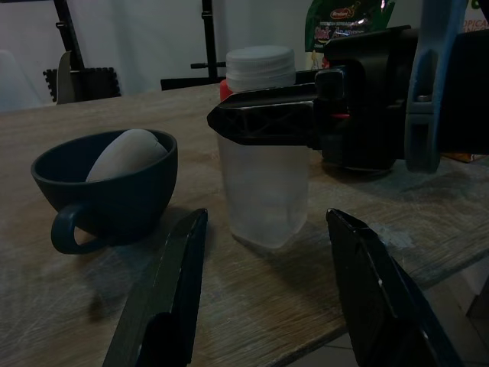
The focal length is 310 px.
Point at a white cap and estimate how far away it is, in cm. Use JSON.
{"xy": [258, 66], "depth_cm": 14.9}
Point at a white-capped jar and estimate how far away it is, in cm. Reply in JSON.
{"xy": [265, 177], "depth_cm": 19.3}
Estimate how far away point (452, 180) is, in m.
0.285
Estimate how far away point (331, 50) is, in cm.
12.7
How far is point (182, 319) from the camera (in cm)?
6.8
